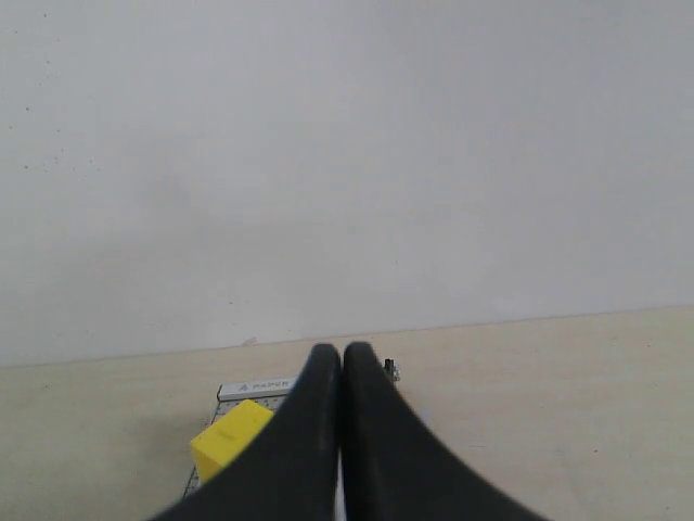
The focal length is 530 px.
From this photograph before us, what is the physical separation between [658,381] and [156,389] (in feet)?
1.868

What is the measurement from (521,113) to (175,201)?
415 mm

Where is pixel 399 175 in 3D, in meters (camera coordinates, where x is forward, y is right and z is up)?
(0.621, 0.067, 0.064)

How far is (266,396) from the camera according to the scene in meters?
0.561

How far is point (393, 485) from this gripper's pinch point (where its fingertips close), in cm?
5.4

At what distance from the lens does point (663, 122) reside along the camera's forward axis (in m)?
0.575

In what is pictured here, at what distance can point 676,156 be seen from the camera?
1.931ft

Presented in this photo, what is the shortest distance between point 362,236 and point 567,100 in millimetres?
271

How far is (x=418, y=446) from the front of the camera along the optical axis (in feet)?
0.254

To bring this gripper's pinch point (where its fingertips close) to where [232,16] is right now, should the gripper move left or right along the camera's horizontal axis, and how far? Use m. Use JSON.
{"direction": "left", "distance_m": 0.114}

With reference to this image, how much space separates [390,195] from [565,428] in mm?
300

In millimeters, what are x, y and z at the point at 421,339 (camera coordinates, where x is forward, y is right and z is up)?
(683, 102, -138)

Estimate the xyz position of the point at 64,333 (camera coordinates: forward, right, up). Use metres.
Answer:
(0.752, -0.385, -0.143)

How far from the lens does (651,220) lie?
621 millimetres

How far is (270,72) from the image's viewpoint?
0.586 metres

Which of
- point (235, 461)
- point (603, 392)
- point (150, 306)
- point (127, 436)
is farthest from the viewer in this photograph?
point (150, 306)

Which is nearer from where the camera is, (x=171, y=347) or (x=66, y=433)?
(x=66, y=433)

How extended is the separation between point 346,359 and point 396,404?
2.0 centimetres

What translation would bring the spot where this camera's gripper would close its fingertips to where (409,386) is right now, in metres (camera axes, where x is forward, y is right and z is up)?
(0.481, 0.076, -0.140)

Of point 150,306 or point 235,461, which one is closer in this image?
point 235,461

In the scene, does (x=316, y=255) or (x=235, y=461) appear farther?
(x=316, y=255)

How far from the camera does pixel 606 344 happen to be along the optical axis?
24.39 inches

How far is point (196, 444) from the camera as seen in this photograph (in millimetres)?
426

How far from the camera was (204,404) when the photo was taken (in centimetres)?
63.1

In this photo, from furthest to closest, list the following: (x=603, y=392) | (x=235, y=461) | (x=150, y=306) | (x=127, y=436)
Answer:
(x=150, y=306)
(x=127, y=436)
(x=603, y=392)
(x=235, y=461)

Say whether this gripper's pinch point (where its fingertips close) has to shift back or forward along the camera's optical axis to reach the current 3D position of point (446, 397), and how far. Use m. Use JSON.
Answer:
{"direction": "forward", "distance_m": 0.456}

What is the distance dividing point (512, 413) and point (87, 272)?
0.547 metres
